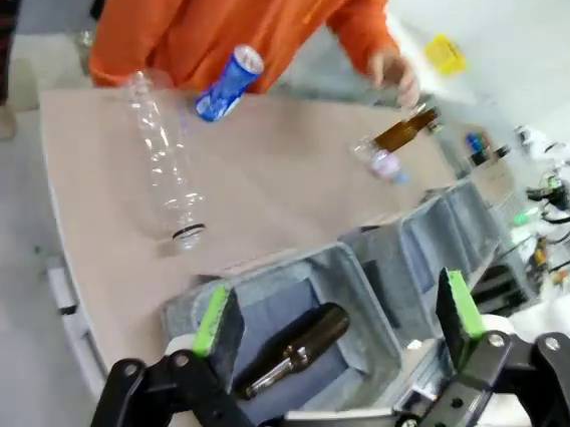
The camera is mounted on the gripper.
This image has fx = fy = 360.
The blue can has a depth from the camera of 49.3 centimeters.
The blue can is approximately 4.4 centimeters in width.
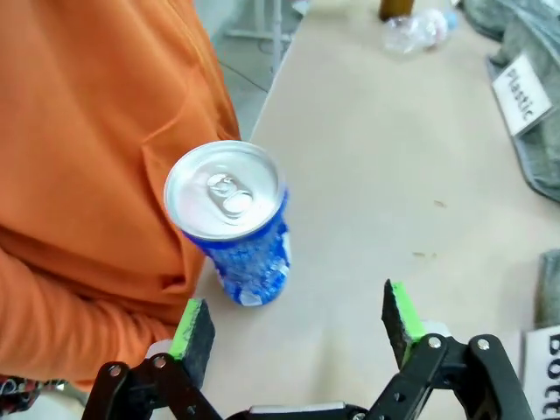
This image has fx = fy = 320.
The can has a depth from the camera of 12.5 centimeters.
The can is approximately 4.5 centimeters in width.
